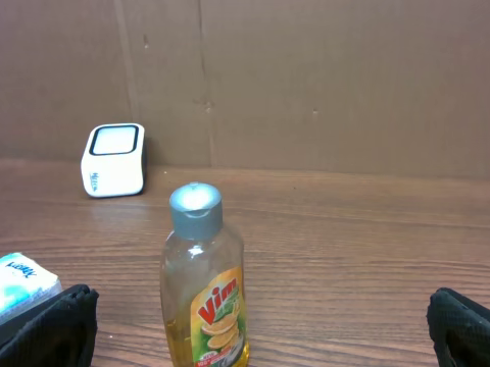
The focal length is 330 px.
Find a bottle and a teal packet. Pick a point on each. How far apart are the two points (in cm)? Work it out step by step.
Bottle: at (202, 264), depth ≈ 20.4 cm
Teal packet: at (6, 286), depth ≈ 19.9 cm
Difference in the image plane ≈ 11.9 cm
Depth difference = 20.4 - 19.9 = 0.5 cm
Distance = sqrt(difference in the image plane^2 + depth difference^2) = sqrt(11.9^2 + 0.5^2) = 11.9 cm
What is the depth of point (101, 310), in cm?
32.2
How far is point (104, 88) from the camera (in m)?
0.605
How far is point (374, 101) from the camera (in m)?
0.560
